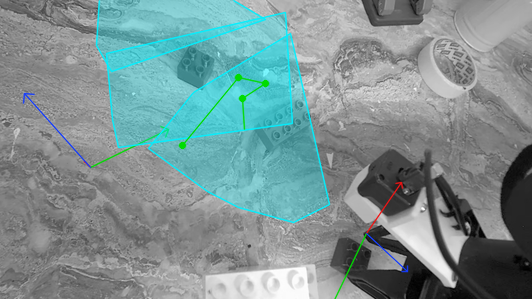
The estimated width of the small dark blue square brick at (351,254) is 3.9 centimeters.
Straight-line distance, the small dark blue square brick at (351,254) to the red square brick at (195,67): 25.3 centimeters.
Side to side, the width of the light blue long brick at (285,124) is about 3.2 centimeters.
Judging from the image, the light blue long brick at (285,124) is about 6.6 centimeters long.
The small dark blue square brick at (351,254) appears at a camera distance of 28.3 centimeters.
